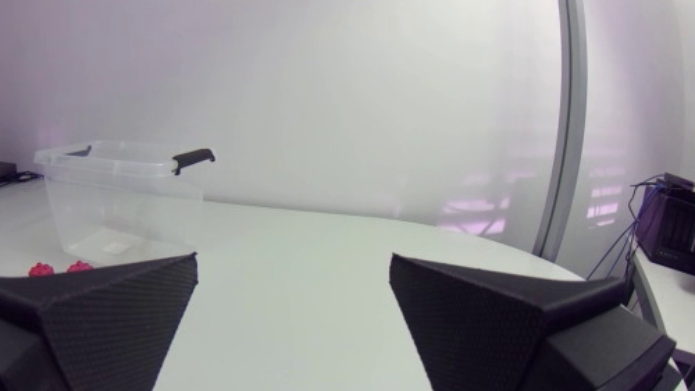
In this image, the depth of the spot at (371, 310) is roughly 41.2 cm.
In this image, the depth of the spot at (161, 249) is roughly 37.1 cm.
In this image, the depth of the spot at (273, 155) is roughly 77.9 cm.
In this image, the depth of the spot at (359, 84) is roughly 75.1 cm.
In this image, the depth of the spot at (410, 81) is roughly 75.8 cm.
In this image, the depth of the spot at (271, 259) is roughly 51.9 cm.
